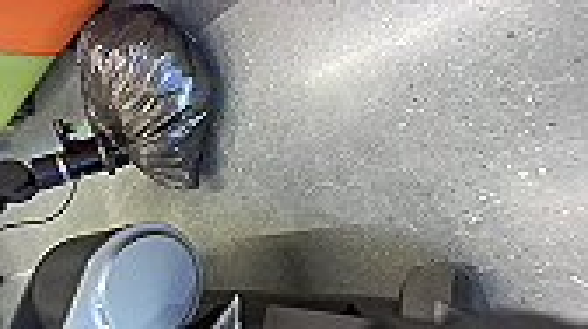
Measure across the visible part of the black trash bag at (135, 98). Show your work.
Physical size ≈ 23.0 cm
Opposite edges: (85, 98), (208, 98)
Apparent size = 208 - 85 = 123 px
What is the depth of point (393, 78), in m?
0.42
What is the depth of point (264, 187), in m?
0.57
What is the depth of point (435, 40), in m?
0.38
